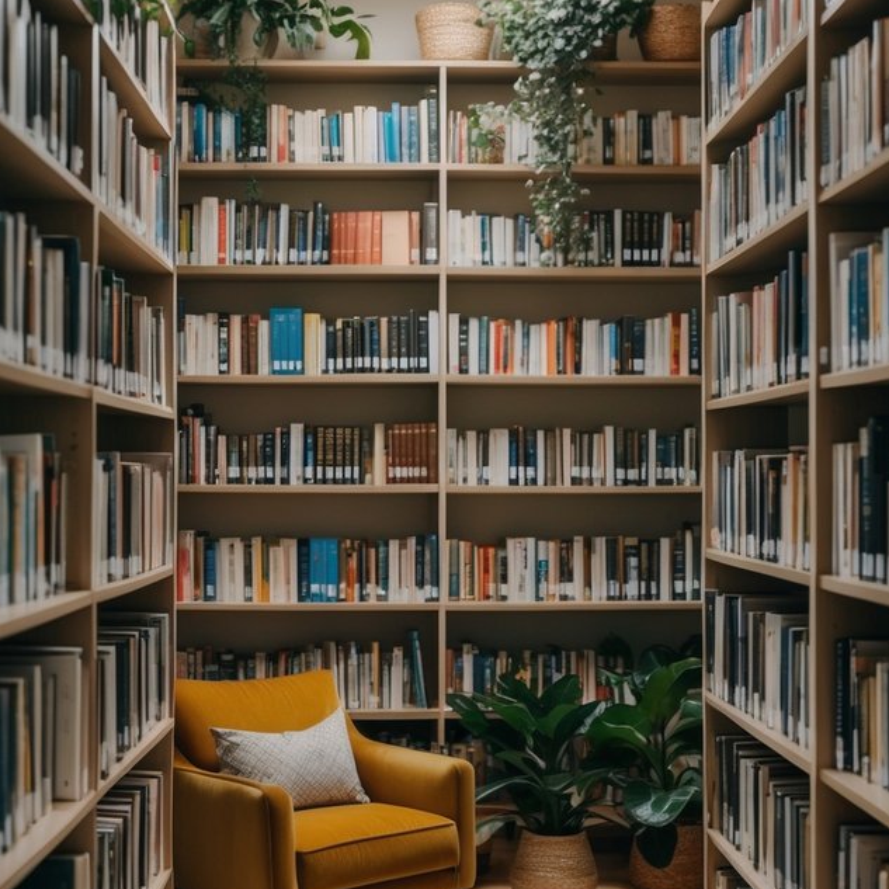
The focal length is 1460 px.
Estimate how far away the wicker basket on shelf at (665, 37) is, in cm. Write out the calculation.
Endpoints: (637, 36), (701, 36)
True size ≈ 21.9 cm
Size in the image = 701 - 637 = 64 px
Distance = focal length * true size / size in the image = 1460 * 21.9 / 64 = 499.6 cm
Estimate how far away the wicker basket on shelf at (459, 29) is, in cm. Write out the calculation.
Endpoints: (416, 32), (493, 32)
True size ≈ 25.9 cm
Size in the image = 493 - 416 = 77 px
Distance = focal length * true size / size in the image = 1460 * 25.9 / 77 = 491.1 cm
